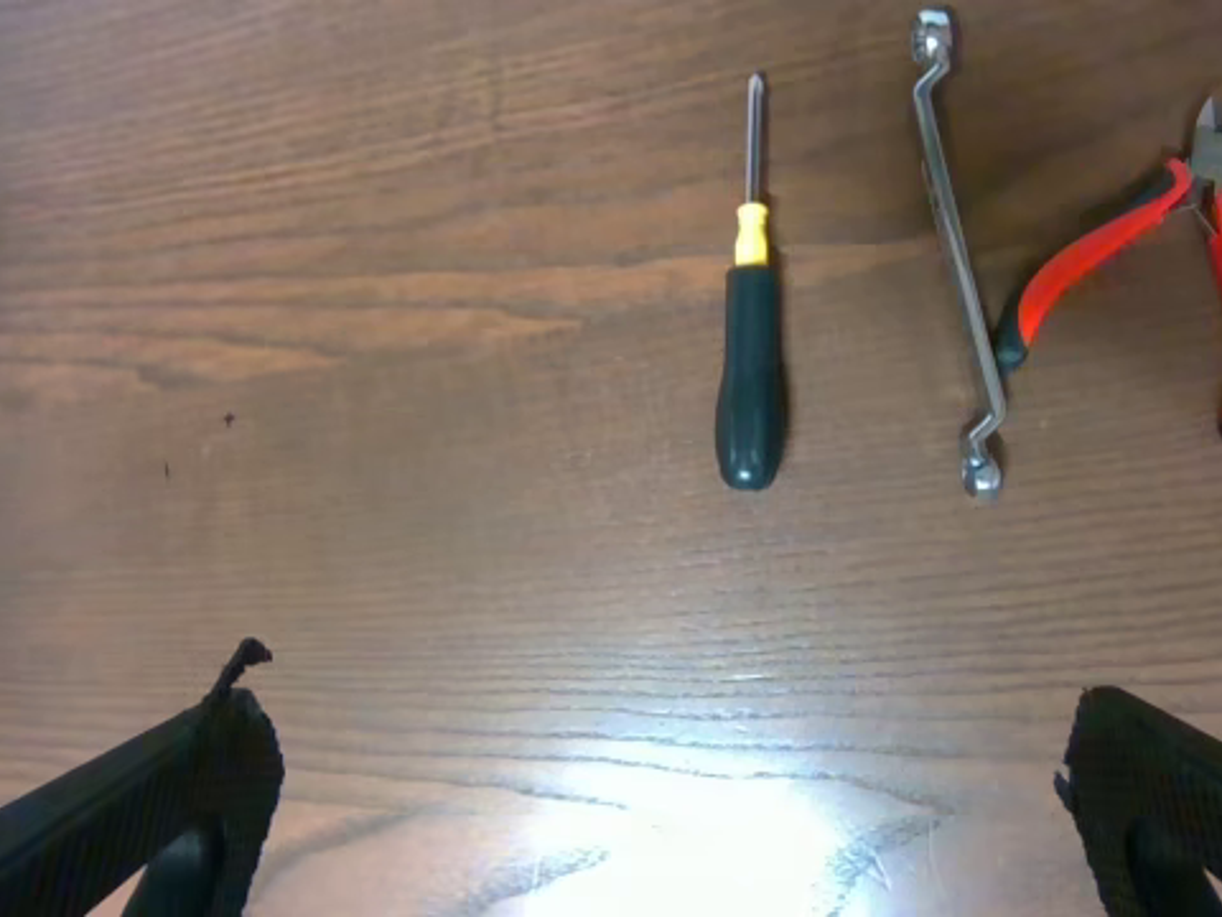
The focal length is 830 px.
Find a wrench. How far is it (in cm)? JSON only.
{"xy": [991, 419], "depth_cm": 26.7}
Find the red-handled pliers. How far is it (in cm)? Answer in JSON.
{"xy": [1200, 174], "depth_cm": 25.2}
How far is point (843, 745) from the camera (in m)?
0.277
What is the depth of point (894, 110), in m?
0.287
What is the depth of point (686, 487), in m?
0.296
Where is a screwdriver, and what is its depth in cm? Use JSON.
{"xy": [754, 360], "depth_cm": 27.9}
